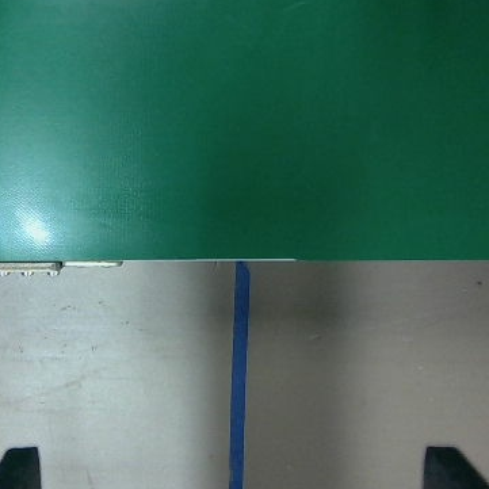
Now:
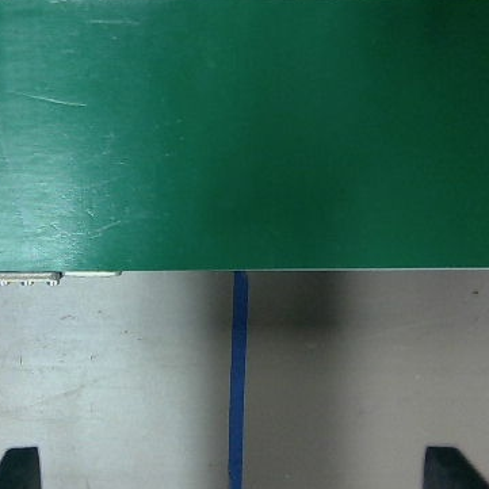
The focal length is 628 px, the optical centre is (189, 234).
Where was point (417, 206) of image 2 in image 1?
[421, 196]
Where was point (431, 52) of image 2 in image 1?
[436, 39]
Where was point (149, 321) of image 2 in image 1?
[150, 312]
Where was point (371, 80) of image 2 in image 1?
[375, 68]
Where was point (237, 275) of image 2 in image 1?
[239, 266]
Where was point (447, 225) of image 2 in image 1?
[451, 215]
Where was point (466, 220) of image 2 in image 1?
[470, 209]
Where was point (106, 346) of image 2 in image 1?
[107, 337]
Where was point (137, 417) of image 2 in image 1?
[138, 409]
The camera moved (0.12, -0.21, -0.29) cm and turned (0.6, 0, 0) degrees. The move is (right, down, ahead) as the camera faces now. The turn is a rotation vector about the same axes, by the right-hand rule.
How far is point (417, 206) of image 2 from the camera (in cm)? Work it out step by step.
In image 1: (421, 196)
Lens distortion: small
Corrected for the turn = (421, 196) rotated by (-0.6, 0, 0) degrees = (421, 203)
Disparity in x = 421 - 417 = 4 px, too small to triangulate
Depth: about 35.2 cm
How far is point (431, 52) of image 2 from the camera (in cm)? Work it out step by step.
In image 1: (436, 39)
Lens distortion: small
Corrected for the turn = (436, 39) rotated by (-0.6, 0, 0) degrees = (435, 46)
Disparity in y = 46 - 52 = -6 px, too small to triangulate
Depth: about 34.0 cm
